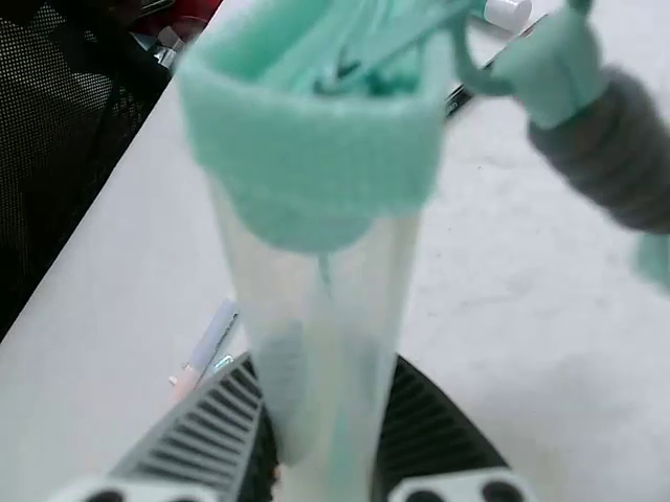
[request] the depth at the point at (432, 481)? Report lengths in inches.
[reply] The camera is 3 inches from the point at (432, 481).
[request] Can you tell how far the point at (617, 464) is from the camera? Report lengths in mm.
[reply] I'd say 198 millimeters.
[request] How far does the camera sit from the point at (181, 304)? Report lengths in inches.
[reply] 14 inches.
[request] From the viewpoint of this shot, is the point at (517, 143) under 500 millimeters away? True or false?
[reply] True
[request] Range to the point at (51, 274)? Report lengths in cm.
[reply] It's roughly 45 centimeters from the lens.
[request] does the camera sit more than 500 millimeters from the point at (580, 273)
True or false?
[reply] False
